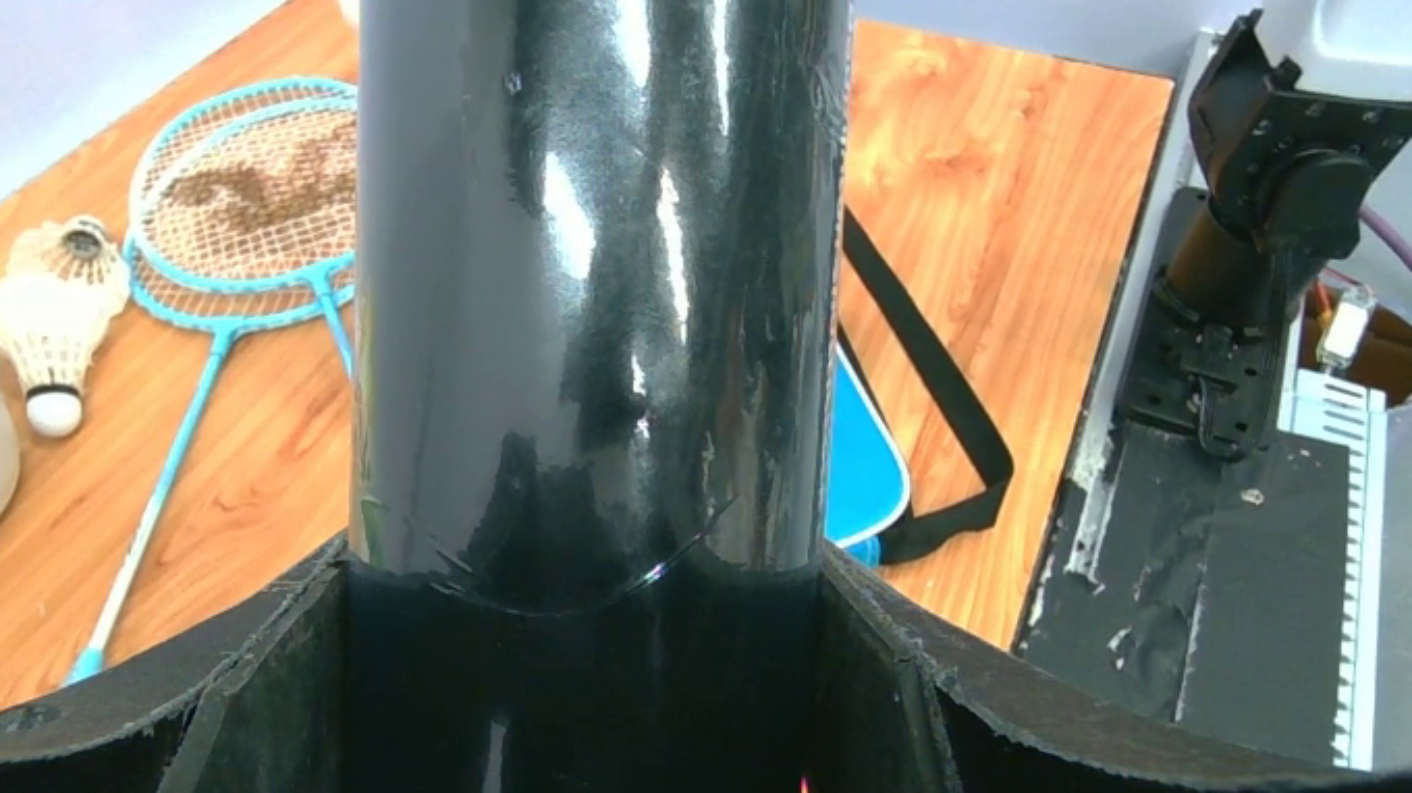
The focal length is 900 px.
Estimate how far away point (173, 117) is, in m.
0.690
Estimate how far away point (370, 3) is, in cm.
10.4
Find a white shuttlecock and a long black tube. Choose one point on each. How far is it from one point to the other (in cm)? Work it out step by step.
White shuttlecock: pixel (65, 250), depth ≈ 53.5 cm
Long black tube: pixel (609, 77), depth ≈ 9.2 cm
Gap in the image plane ≈ 32.8 cm
Depth gap = 53.5 - 9.2 = 44.3 cm
Distance = √(gap in the image plane² + depth gap²) = √(32.8² + 44.3²) = 55.1 cm
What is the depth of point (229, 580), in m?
0.433
